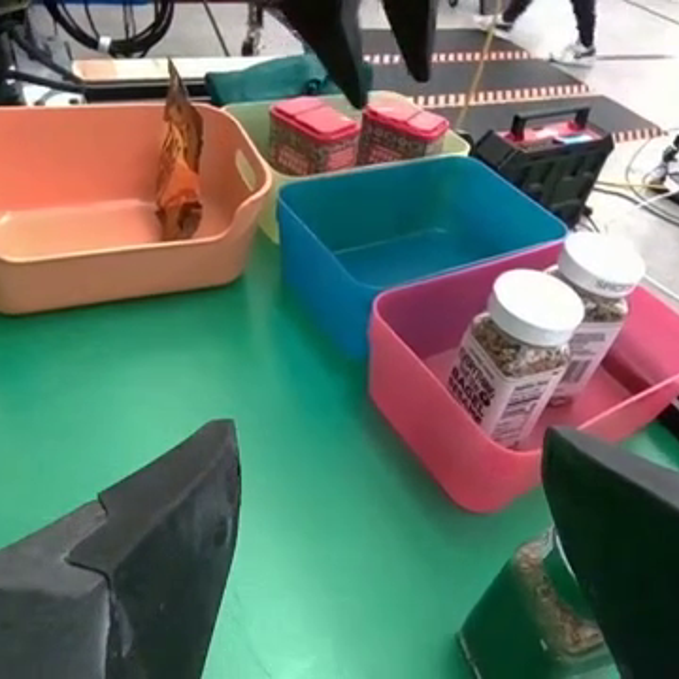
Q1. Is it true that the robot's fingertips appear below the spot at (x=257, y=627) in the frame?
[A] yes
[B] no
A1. [B]

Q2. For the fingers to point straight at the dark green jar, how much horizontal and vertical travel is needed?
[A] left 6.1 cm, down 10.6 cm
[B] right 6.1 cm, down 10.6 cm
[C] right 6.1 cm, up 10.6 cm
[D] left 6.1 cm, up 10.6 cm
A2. [B]

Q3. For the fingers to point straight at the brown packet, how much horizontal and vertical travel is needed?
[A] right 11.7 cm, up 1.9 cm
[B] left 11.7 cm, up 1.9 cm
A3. [B]

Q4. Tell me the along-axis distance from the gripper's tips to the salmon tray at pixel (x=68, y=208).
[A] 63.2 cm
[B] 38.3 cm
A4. [B]

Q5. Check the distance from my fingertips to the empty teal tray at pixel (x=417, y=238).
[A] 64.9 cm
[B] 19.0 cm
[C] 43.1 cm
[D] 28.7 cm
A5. [C]

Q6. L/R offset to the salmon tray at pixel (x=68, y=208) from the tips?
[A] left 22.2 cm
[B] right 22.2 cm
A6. [A]

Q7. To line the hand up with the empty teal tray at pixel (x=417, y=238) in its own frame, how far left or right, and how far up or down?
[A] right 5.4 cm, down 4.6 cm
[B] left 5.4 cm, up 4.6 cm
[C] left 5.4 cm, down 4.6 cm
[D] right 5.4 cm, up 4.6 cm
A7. [A]

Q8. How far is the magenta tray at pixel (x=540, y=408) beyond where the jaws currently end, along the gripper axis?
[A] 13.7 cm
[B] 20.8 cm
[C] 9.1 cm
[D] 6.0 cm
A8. [B]

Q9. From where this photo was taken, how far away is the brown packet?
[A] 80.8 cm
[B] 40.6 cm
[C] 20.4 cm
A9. [B]

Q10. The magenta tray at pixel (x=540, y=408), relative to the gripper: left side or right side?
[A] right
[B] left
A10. [A]

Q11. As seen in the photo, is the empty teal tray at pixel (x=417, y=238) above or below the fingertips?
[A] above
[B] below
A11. [A]

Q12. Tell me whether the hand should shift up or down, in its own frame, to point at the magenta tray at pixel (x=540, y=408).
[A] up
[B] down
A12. [B]

